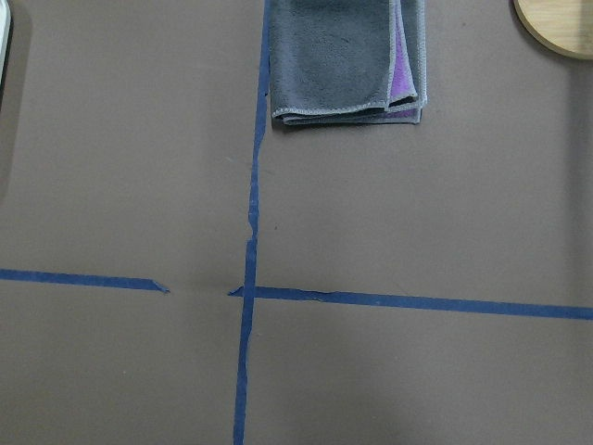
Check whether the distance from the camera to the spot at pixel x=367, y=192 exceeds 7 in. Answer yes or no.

Yes

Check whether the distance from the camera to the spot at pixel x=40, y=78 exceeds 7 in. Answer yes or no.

Yes

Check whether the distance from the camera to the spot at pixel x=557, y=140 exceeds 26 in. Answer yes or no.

No

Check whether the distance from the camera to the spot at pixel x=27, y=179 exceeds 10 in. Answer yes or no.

Yes

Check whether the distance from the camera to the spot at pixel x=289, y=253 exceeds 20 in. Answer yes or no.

No

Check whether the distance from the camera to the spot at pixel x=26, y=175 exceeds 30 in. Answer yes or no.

No

